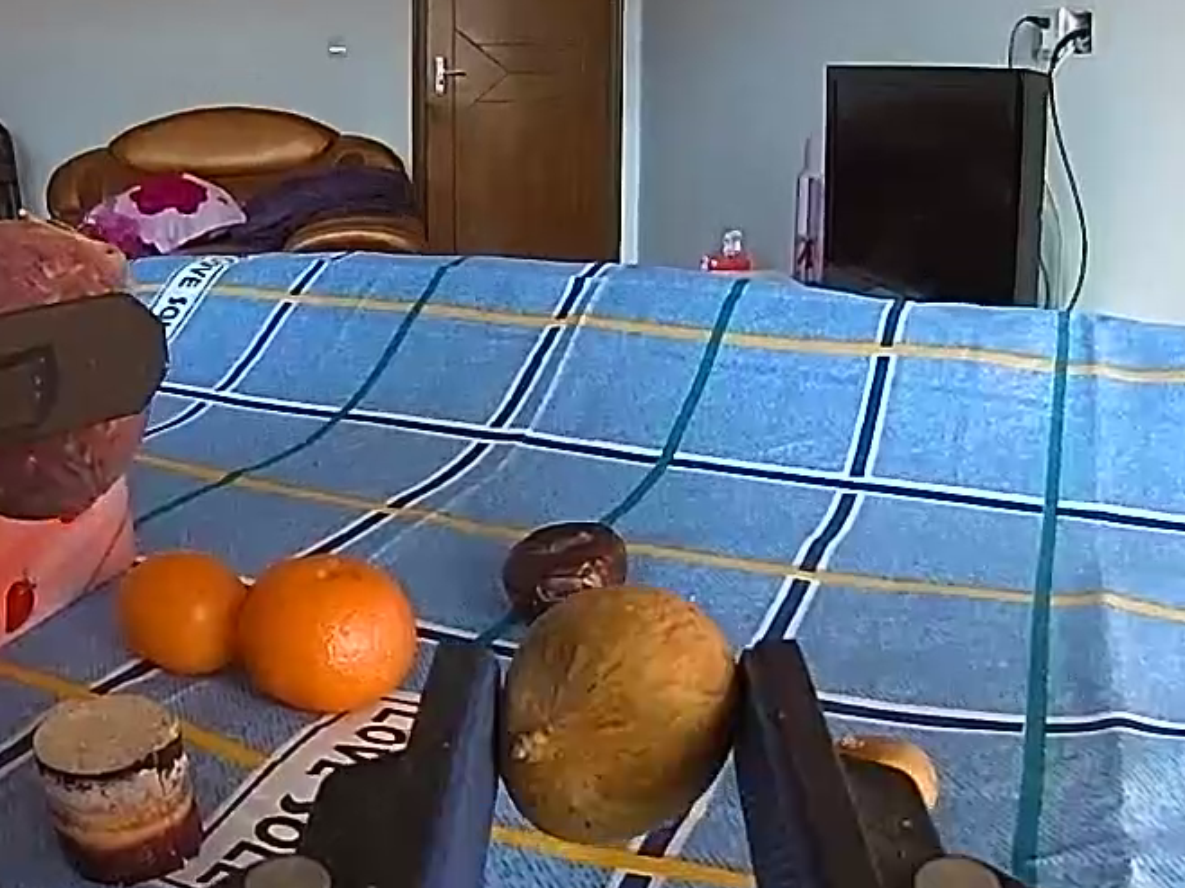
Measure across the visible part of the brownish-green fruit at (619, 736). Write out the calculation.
True size: about 2.8 cm
Edge pixels: (619, 586), (619, 845)
Apparent size = 845 - 586 = 259 px
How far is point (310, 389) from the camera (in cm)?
52.1
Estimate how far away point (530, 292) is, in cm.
54.7
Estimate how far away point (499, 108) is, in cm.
451.7
